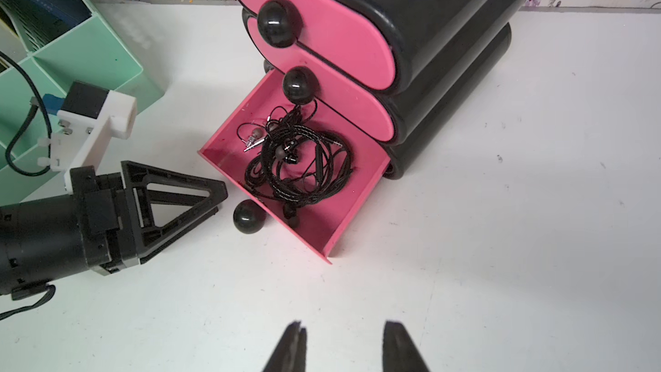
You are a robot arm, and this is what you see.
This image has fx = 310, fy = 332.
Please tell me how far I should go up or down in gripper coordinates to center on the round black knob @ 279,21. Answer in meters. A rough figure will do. up by 0.08
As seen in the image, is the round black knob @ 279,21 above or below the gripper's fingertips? above
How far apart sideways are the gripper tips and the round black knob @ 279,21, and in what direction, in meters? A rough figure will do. left by 0.04
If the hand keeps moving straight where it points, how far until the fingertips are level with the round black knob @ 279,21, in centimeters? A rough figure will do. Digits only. 16
